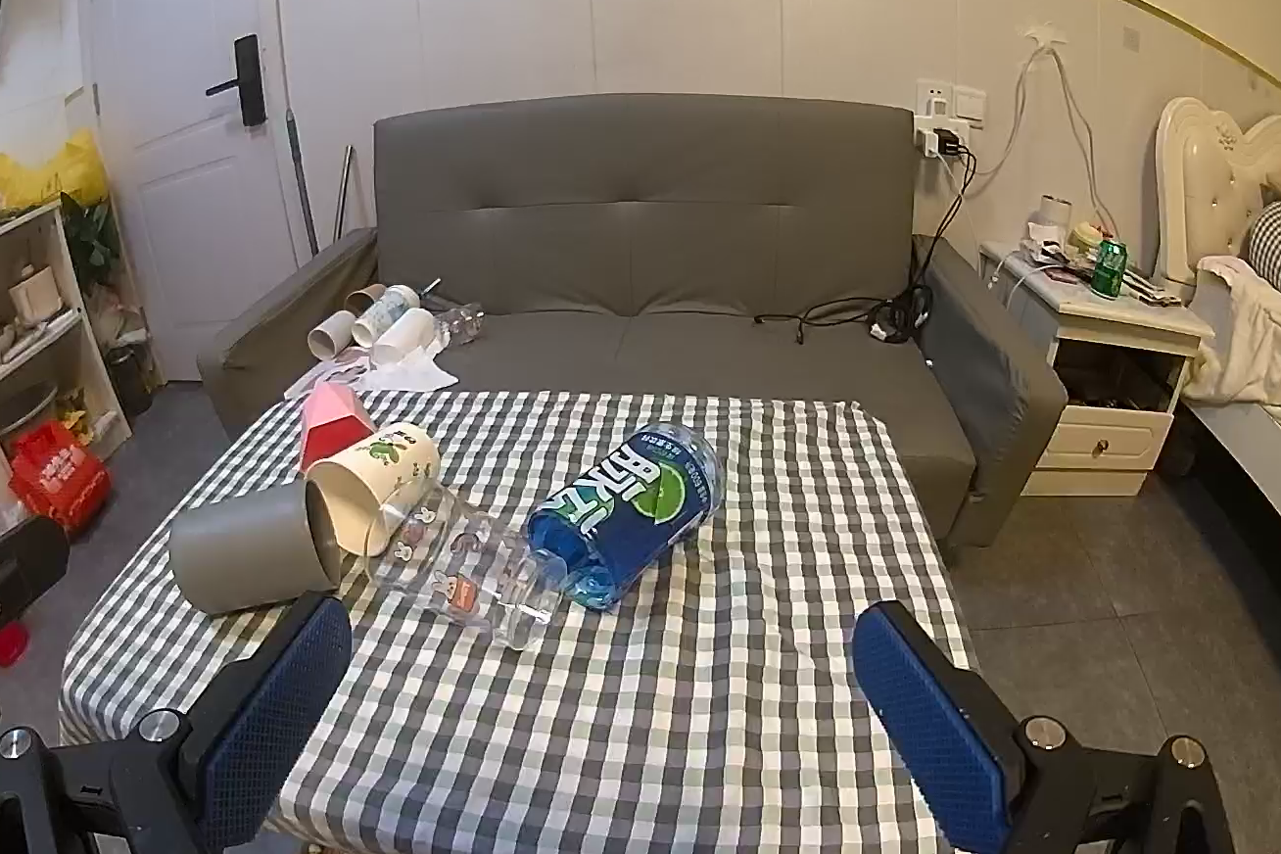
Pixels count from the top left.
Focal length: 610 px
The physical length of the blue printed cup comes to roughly 4.5 inches.
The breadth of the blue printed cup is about 2.5 inches.
